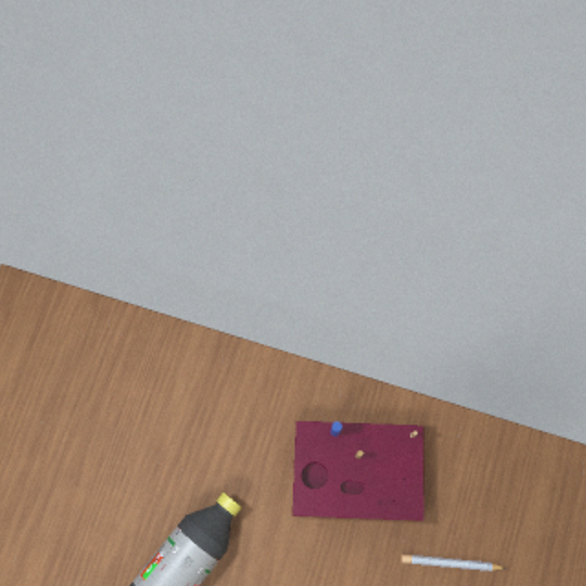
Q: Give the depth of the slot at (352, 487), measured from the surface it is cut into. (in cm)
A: ~1 cm.
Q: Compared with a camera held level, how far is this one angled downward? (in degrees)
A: ~73 deg.
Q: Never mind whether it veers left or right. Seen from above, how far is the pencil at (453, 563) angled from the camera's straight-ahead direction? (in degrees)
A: ~82 deg.
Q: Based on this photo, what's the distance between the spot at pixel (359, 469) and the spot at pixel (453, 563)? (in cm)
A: ~16 cm.
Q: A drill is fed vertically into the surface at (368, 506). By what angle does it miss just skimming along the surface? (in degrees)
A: ~89 deg.
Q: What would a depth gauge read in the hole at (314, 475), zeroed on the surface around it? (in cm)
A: ~2 cm.
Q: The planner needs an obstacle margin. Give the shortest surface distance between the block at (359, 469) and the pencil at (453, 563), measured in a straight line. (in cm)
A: ~4 cm.
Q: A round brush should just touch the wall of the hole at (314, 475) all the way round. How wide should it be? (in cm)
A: ~3 cm.
